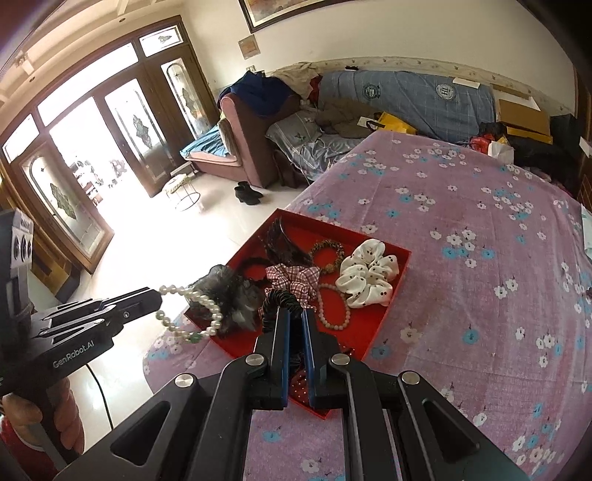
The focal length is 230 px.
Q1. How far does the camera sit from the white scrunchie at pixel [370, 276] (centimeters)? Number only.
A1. 28.1

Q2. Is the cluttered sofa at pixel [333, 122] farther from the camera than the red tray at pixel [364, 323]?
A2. yes

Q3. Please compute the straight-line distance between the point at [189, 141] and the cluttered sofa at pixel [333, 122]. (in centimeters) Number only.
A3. 249.7

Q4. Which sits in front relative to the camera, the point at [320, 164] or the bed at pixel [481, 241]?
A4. bed at pixel [481, 241]

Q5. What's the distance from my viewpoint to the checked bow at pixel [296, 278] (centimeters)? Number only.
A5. 29.4

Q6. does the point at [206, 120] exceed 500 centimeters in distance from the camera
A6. no

